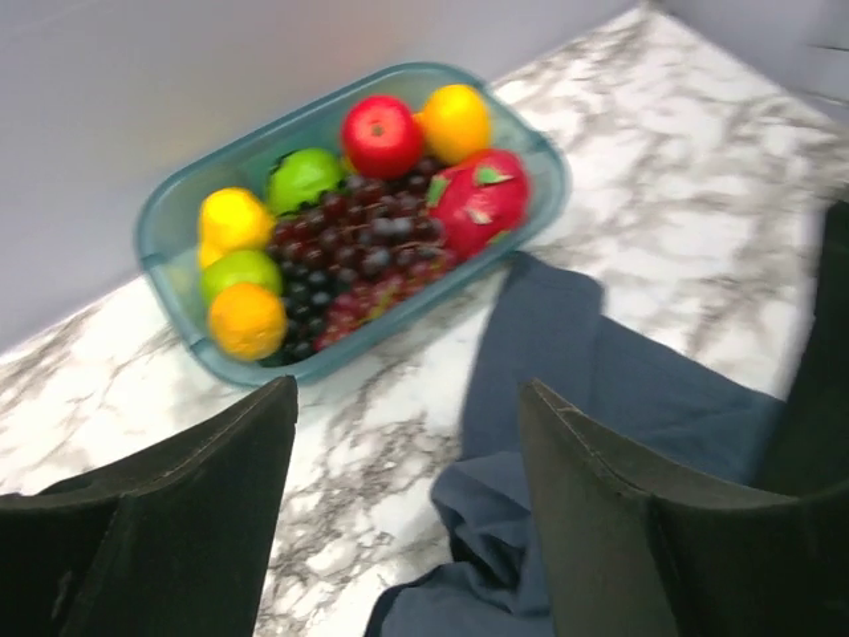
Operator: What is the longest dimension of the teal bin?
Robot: Approx. 14.6 inches
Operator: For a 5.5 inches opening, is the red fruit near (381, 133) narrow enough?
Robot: Yes
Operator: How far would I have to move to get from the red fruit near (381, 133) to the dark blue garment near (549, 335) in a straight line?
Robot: Approx. 9.4 inches
